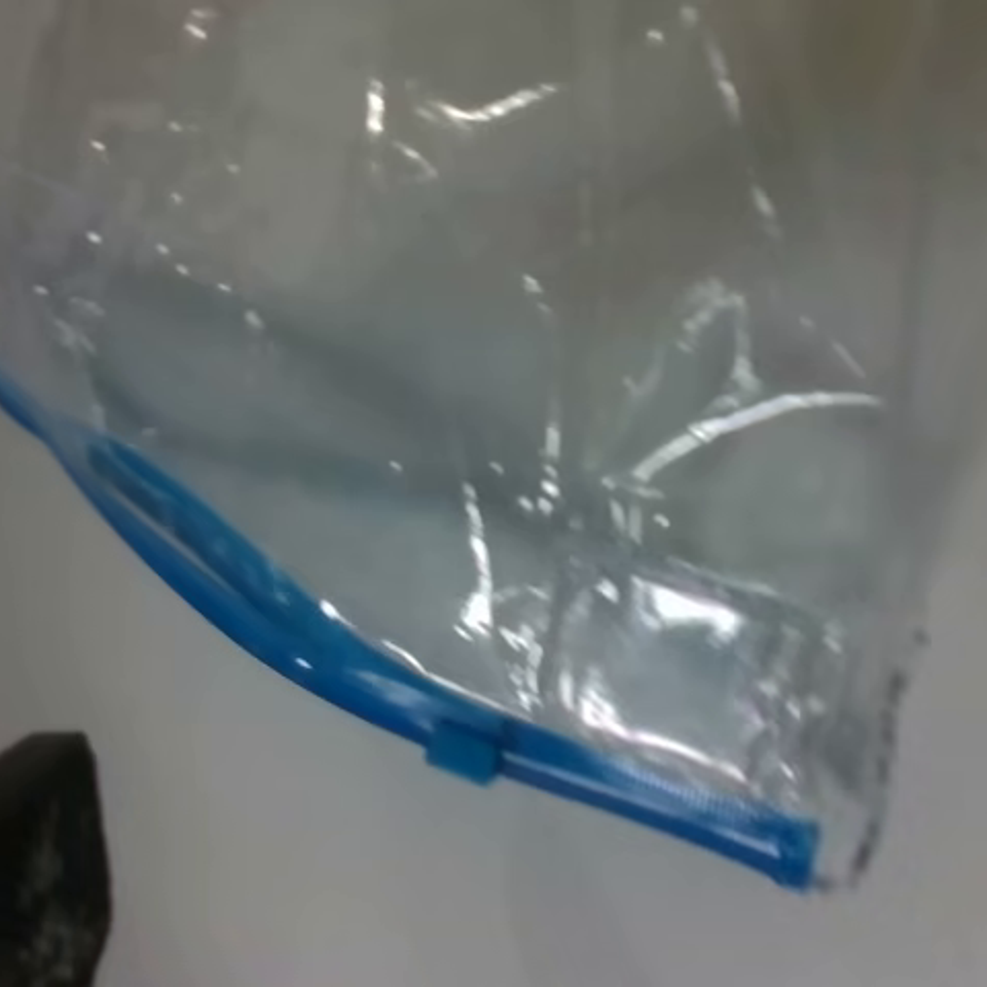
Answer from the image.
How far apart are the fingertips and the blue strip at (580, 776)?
Around 9.4 centimetres to the blue strip at (580, 776).

